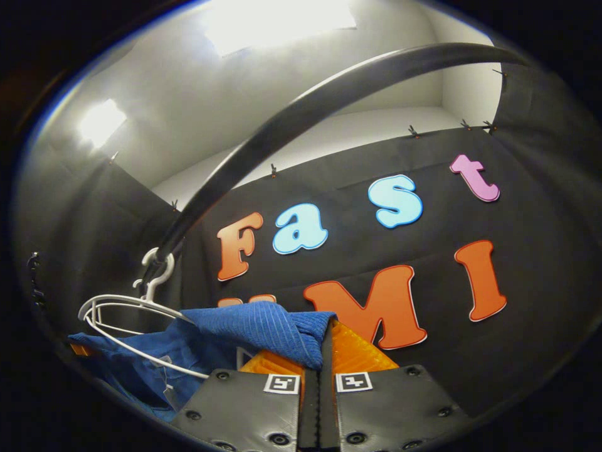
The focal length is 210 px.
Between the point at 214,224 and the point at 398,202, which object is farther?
the point at 214,224

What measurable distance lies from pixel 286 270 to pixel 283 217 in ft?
0.85

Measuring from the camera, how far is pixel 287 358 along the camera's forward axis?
0.276 ft

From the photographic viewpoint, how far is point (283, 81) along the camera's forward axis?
1.38 m

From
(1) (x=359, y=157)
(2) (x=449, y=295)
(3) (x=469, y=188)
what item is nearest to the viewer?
(2) (x=449, y=295)

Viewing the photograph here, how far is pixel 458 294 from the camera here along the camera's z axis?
43.7cm

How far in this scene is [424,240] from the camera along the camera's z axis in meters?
0.56

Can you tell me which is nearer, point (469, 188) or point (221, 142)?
point (469, 188)

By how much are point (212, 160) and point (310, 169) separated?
147.2 cm

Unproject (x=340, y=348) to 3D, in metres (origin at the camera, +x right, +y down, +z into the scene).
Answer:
(0.020, 0.077, 0.090)

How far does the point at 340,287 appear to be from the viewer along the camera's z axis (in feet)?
1.98

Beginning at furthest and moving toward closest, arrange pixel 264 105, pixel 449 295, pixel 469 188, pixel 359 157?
pixel 264 105, pixel 359 157, pixel 469 188, pixel 449 295

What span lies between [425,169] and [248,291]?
89.9 centimetres

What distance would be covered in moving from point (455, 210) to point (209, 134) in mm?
2213

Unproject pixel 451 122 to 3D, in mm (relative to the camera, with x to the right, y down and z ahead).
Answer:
(1560, -1264, 1389)

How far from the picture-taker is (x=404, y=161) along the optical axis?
0.75 meters

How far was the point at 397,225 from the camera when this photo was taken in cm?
62.4

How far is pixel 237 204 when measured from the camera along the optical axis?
0.99 metres

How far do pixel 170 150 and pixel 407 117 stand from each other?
2.59 metres

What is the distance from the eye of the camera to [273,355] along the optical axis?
89 mm

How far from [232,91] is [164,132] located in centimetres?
88.1

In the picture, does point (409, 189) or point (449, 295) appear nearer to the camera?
point (449, 295)

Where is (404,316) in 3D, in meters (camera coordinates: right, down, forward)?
(0.304, 0.304, 0.482)
